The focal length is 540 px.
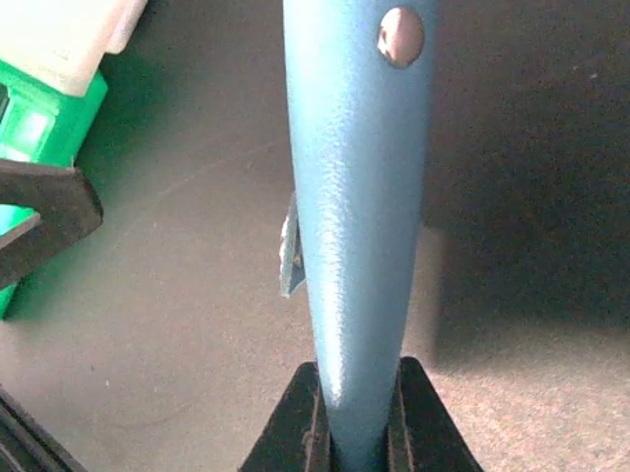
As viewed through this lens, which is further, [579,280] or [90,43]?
[90,43]

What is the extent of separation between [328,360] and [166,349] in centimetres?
20.0

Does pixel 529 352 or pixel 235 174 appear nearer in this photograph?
pixel 529 352

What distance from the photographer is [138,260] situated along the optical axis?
0.863ft

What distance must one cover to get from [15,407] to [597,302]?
1.283ft

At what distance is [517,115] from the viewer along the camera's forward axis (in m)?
0.132

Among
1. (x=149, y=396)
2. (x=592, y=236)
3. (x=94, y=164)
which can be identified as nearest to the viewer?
(x=592, y=236)

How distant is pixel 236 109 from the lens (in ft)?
0.678

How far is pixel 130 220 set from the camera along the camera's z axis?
0.873ft

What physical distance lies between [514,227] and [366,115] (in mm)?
89

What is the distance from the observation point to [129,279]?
10.65 inches

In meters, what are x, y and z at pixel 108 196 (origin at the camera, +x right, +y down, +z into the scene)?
(-0.105, -0.020, 0.280)

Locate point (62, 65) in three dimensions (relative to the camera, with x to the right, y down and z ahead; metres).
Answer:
(-0.104, -0.071, 0.224)

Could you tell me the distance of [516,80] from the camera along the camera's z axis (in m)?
0.132

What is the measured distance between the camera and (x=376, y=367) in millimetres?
66

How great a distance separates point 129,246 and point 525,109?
0.662 feet

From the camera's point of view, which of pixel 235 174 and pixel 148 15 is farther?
pixel 148 15

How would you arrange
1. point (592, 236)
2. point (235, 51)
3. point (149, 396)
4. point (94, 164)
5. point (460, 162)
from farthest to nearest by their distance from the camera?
point (94, 164)
point (149, 396)
point (235, 51)
point (460, 162)
point (592, 236)

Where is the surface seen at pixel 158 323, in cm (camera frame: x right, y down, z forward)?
(-7.2, 4.0, 25.4)

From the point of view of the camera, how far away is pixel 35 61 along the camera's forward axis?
0.732 feet

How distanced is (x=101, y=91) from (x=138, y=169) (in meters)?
0.047

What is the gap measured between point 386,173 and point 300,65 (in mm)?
16

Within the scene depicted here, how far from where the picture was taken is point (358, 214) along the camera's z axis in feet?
0.202
